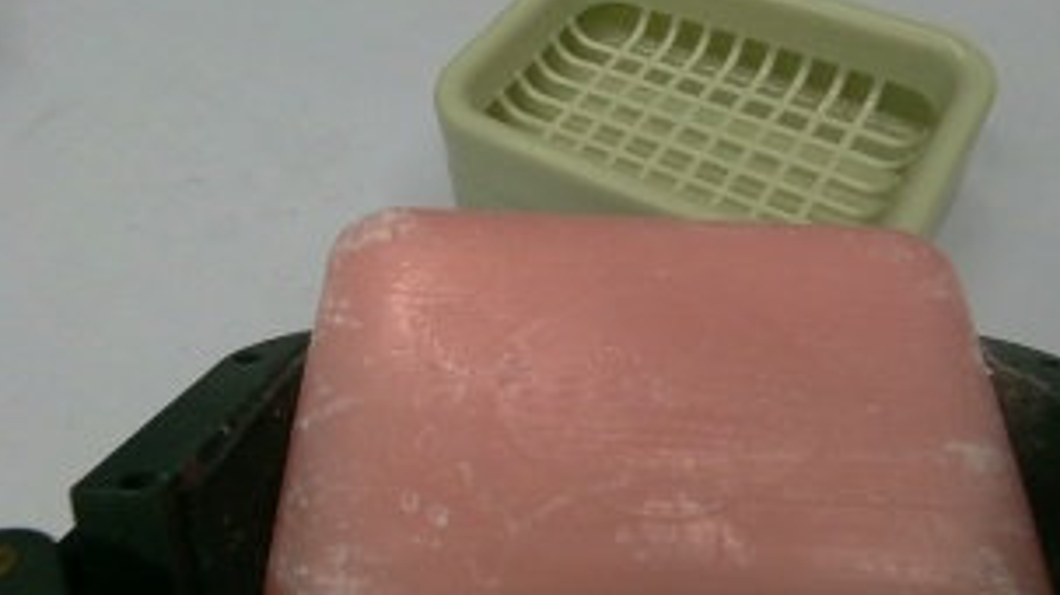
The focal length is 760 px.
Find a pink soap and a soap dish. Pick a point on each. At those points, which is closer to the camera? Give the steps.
Pink soap: pixel (652, 467), depth ≈ 7.2 cm
Soap dish: pixel (673, 89), depth ≈ 20.5 cm
Comparison: 7.2 < 20.5
Closer: pink soap
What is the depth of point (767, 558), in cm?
6.8
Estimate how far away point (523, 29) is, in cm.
20.4
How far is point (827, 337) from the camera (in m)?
0.080
